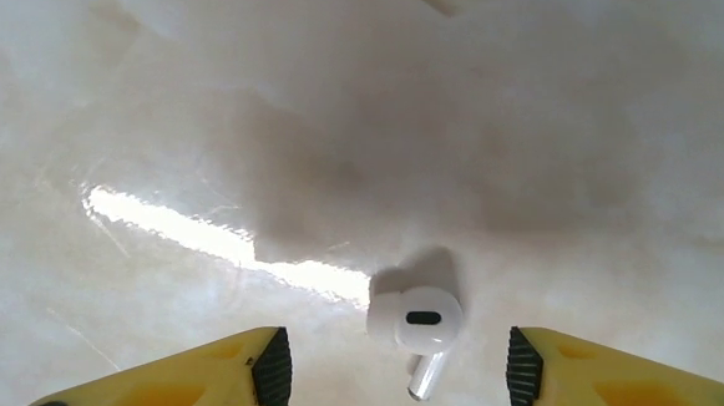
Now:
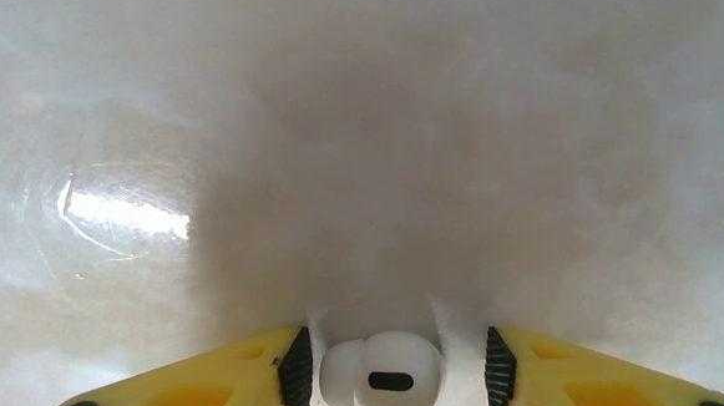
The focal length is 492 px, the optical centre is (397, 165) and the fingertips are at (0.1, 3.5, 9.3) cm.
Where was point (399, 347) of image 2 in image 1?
[430, 298]
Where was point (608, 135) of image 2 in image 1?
[601, 152]
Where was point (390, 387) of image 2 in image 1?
[423, 322]
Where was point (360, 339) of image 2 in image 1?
[398, 291]
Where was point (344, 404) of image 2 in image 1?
[384, 339]
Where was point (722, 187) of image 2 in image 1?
[687, 201]
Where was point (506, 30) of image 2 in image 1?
[531, 68]
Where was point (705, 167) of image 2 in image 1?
[675, 184]
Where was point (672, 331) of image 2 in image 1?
[644, 315]
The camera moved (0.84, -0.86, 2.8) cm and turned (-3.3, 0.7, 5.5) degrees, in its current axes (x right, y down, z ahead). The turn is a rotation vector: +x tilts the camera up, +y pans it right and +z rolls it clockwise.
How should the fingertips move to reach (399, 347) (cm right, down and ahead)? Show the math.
In image 1: (430, 298)
Lens distortion: small
Corrected for the turn = (430, 298) rotated by (3.3, -0.7, -5.5) degrees = (435, 265)
Shift in y = 265 − 347 = -82 px
Pixels from centre = 265 − 165 = 100 px
Depth = (focal length × move down − pixels from centre × move ahead) ÷ shift = (492 × (-0.86) − 100 × 2.8) ÷ (-82) = (-423.12 − 280) ÷ (-82) = -703.12 ÷ (-82) = 8.6 cm
Right of the camera = (x − centre x) × depth ÷ focal length = (399 − 397) × 8.6 ÷ 492 = 0.0 cm
Down from the camera = (y − centre y) × depth ÷ focal length = (347 − 165) × 8.6 ÷ 492 = 3.2 cm
Offset = (right, down, depth) − fingertips = (0.0, 3.2, 8.6) − (0.1, 3.5, 9.3) = (-0.1, -0.3, -0.7) cm
If I closed now, would that point be between the fingertips? yes
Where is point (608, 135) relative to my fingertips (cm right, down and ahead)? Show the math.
In image 1: (601, 152)
Lens distortion: small
Corrected for the turn = (601, 152) rotated by (3.3, -0.7, -5.5) degrees = (591, 105)
Shift in y = 105 − 135 = -30 px
Pixels from centre = 105 − 165 = -60 px
Depth = (focal length × move down − pixels from centre × move ahead) ÷ shift = (492 × (-0.86) − (-60) × 2.8) ÷ (-30) = (-423.12 − (-168)) ÷ (-30) = -255.12 ÷ (-30) = 8.5 cm
Right of the camera = (x − centre x) × depth ÷ focal length = (608 − 397) × 8.5 ÷ 492 = 3.6 cm
Down from the camera = (y − centre y) × depth ÷ focal length = (135 − 165) × 8.5 ÷ 492 = -0.5 cm
Offset = (right, down, depth) − fingertips = (3.6, -0.5, 8.5) − (0.1, 3.5, 9.3) = (3.5, -4.0, -0.8) cm
If I closed now, would that point be between the fingertips? no
